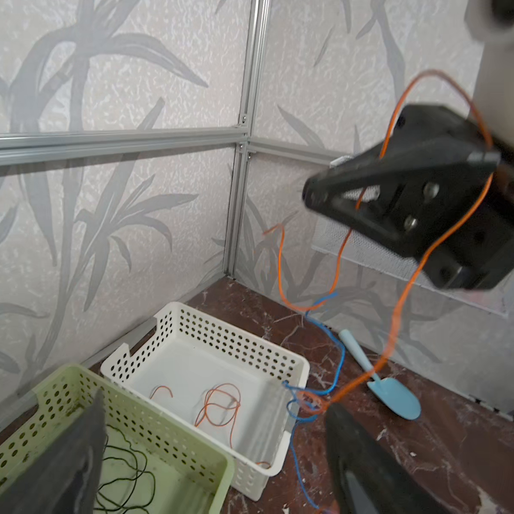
The off-center distance of the green basket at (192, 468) from the gripper centerline is 0.03 metres left.
In the wrist camera frame, the gripper points at the green basket by going down.
The camera is separated from the green basket by 0.40 metres.
